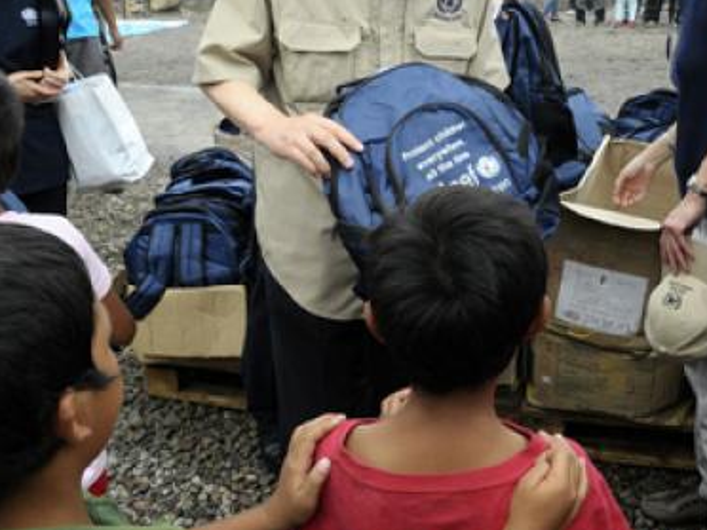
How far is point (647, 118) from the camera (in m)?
3.85
